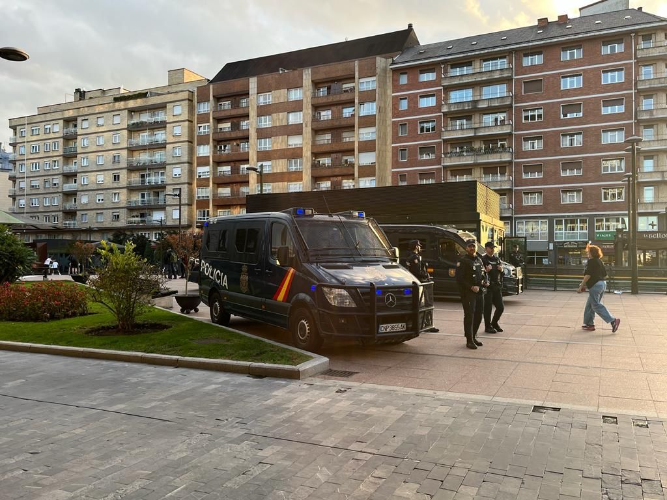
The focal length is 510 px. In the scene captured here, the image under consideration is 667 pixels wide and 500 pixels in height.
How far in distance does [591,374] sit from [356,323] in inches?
125

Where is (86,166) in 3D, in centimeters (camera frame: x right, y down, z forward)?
(-3540, -1199, 7319)

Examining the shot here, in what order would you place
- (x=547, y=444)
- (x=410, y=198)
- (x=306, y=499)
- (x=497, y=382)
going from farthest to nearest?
(x=410, y=198)
(x=497, y=382)
(x=547, y=444)
(x=306, y=499)

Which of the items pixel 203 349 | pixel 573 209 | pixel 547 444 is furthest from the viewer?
pixel 573 209

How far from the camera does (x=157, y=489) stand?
3.38m

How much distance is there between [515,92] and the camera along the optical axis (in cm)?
5031

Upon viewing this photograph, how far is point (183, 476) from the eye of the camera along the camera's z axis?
360 cm

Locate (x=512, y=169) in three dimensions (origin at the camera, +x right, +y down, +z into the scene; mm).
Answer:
(17646, -7910, 50250)

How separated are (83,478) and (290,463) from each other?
145cm

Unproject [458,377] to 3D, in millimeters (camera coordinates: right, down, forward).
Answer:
(1602, 1635, 6562)

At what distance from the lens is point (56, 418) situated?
4906 millimetres

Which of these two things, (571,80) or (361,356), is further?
(571,80)

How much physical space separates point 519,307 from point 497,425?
1089 cm

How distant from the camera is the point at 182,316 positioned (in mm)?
12094

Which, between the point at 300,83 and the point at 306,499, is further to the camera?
the point at 300,83

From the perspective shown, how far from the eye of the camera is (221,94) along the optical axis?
62.4 m

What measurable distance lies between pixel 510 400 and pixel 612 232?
46813 millimetres

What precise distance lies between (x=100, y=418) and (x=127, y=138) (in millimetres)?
72537

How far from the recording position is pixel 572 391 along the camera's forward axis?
229 inches

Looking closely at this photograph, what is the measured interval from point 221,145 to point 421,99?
2529 centimetres

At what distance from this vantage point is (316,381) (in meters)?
6.39

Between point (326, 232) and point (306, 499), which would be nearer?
point (306, 499)

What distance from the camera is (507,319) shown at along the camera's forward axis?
40.1 feet
